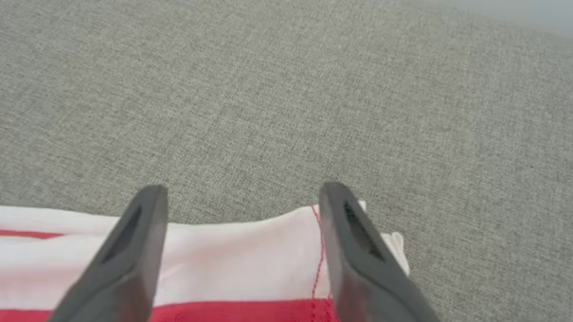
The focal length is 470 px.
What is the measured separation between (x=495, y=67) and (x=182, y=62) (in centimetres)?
14.0

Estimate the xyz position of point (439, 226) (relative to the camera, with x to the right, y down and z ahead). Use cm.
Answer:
(5.3, 2.3, 16.5)

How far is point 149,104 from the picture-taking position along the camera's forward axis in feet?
0.632

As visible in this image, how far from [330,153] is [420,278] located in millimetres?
57

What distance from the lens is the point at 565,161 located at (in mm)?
183

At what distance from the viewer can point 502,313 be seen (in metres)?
0.149

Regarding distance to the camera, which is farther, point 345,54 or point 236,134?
point 345,54

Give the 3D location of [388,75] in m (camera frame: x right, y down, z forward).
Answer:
(0.044, -0.037, 0.208)

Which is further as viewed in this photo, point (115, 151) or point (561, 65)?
point (561, 65)

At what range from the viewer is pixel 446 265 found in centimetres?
15.7

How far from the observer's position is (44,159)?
0.176 m

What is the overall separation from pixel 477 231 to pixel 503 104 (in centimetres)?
6.4

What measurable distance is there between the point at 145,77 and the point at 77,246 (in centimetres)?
8.4

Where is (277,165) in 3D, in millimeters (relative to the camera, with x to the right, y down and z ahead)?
(-4, 2, 178)

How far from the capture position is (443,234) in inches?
6.42

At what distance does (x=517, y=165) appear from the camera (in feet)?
0.596

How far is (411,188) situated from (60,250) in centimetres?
12.5

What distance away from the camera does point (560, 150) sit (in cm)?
18.7

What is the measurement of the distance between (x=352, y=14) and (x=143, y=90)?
0.108m

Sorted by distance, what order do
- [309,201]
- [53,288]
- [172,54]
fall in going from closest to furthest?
[53,288]
[309,201]
[172,54]

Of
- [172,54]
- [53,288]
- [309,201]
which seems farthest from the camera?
[172,54]

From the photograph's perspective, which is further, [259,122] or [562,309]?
[259,122]

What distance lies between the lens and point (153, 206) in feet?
0.327
